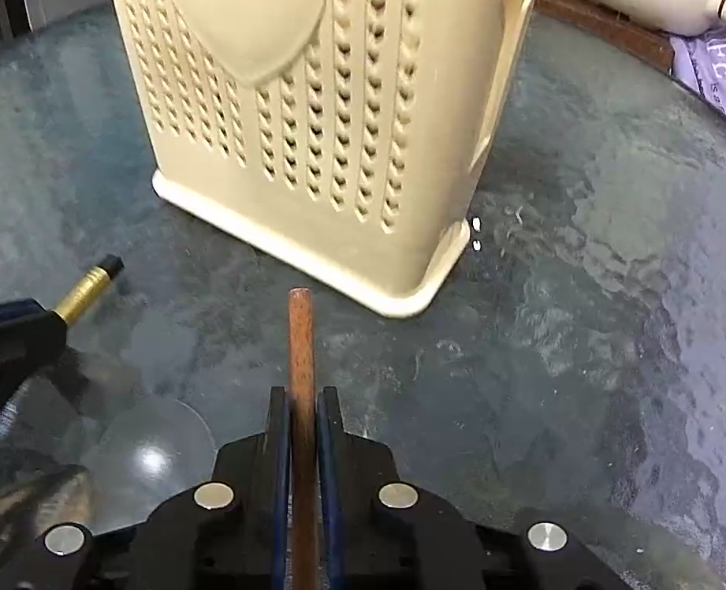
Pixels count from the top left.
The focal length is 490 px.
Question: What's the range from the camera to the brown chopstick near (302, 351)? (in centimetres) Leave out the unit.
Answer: 13.2

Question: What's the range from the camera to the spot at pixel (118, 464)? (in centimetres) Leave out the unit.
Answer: 12.7

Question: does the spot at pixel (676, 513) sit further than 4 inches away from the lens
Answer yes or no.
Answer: Yes.

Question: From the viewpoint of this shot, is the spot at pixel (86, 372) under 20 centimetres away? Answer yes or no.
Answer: Yes.

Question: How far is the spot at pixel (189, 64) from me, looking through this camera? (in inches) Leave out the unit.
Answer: 5.4

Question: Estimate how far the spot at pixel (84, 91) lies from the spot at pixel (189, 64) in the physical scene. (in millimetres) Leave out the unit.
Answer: 193

